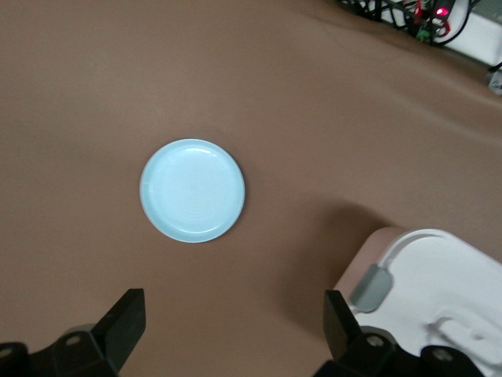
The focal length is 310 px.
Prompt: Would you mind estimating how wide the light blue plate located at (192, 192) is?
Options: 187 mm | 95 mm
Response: 187 mm

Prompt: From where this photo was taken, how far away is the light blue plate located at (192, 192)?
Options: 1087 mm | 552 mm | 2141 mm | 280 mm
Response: 552 mm

